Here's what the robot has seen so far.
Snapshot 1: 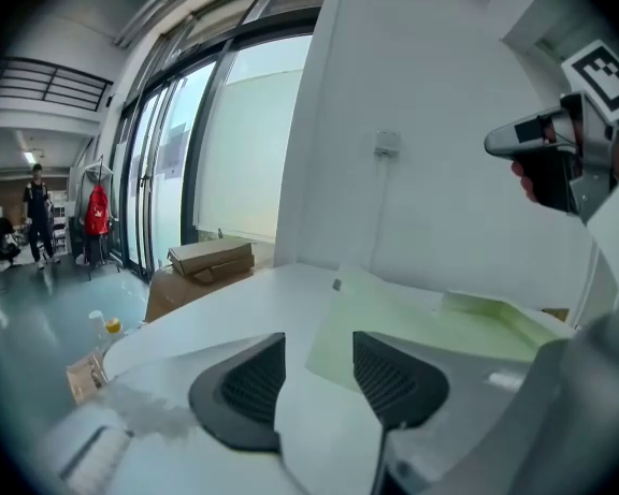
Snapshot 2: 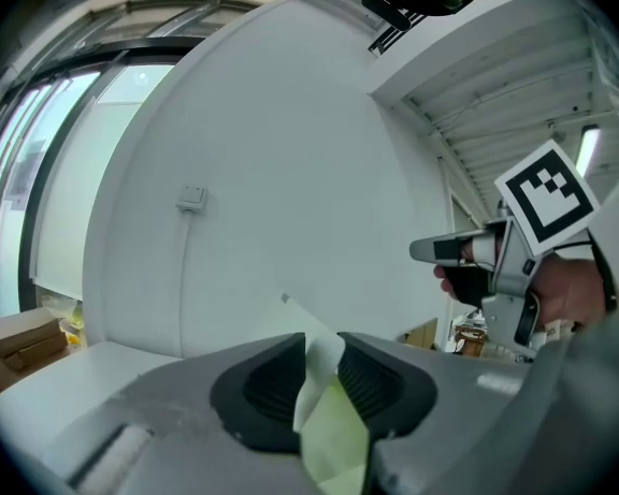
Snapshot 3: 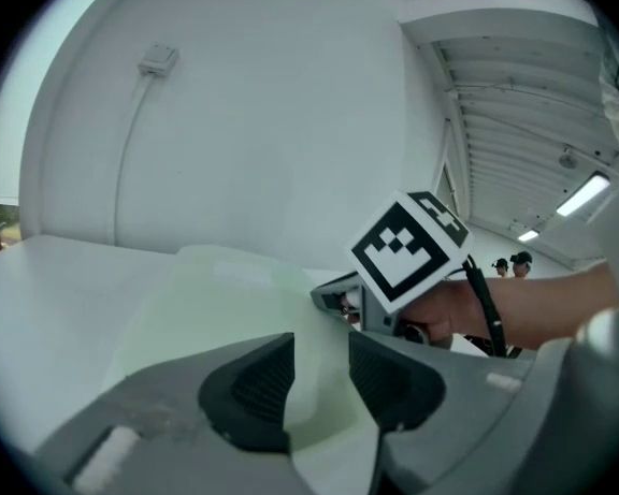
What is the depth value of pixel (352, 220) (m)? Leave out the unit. 0.788
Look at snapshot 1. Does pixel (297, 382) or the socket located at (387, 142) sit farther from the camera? socket located at (387, 142)
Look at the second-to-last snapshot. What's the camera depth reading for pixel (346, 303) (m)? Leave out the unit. 0.676
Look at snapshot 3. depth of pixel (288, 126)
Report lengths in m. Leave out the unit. 0.466
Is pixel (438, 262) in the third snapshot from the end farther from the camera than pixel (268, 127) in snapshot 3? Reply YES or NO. YES
